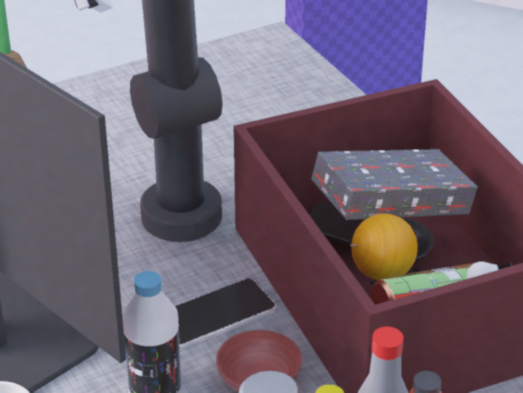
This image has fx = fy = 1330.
Who is nearer to the camera, the bottle at (x=151, y=338) or pixel (x=423, y=263)?
the bottle at (x=151, y=338)
Which of the box at (x=393, y=183) and pixel (x=6, y=99) is at the front, depth-wise?
pixel (x=6, y=99)
distance from camera to the phone at (x=221, y=311)? No need to be exact. Spell it out.
one hundred sixty-eight centimetres
Estimate the camera's range to the bowl at (x=257, y=356). No need to be exact. Spell it out.
one hundred sixty-one centimetres
